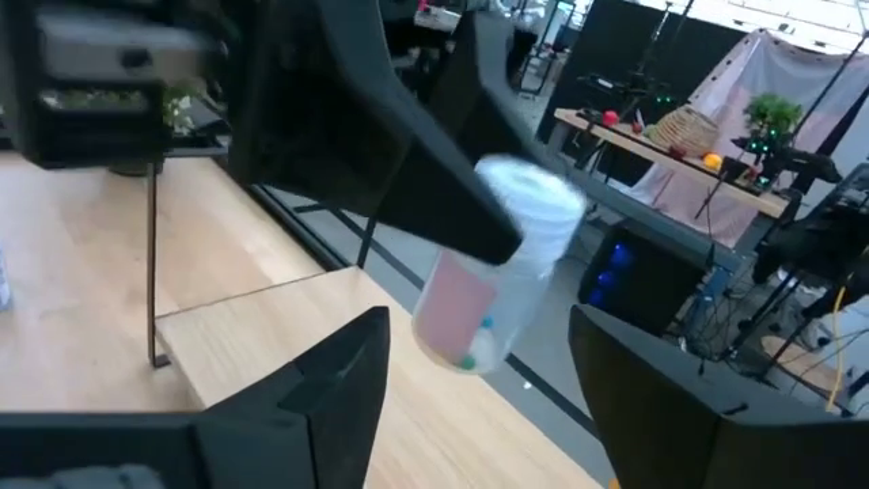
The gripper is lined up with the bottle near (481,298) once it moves 0.1 centimeters to the right and 0.2 centimeters up.
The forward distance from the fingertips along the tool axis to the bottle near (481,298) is 0.9 centimeters.
